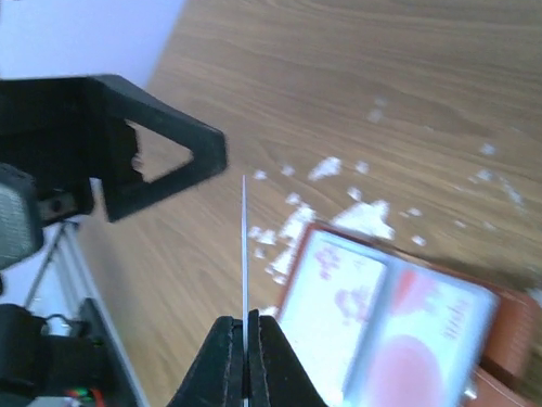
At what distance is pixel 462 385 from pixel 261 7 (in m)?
0.407

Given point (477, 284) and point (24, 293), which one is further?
point (24, 293)

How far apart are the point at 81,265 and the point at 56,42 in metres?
0.322

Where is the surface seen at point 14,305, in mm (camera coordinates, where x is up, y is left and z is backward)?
(-102, 255, -406)

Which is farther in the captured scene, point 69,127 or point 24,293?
point 24,293

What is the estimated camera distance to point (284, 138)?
0.366 metres

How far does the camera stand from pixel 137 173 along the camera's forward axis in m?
0.189

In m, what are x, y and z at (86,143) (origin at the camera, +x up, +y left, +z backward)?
(0.027, 0.083, -0.185)

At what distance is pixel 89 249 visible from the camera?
1.978ft

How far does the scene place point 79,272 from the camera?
60.2 cm

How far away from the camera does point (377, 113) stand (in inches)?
11.89

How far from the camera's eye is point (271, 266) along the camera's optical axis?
1.091 feet

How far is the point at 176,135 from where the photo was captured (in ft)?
0.515

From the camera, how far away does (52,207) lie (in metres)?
0.182

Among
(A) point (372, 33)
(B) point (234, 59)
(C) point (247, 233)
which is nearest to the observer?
(A) point (372, 33)

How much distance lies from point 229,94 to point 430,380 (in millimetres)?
339

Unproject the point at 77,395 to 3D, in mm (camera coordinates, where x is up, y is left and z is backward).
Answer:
(-206, 207, -444)

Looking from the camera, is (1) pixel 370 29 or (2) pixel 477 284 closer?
(2) pixel 477 284

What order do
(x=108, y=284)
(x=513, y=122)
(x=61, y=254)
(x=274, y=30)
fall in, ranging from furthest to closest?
1. (x=61, y=254)
2. (x=108, y=284)
3. (x=274, y=30)
4. (x=513, y=122)

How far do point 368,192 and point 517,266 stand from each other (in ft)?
0.330

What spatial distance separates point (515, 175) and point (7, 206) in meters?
0.231

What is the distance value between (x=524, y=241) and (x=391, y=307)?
0.242 feet

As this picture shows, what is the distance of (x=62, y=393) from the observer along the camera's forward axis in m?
0.429
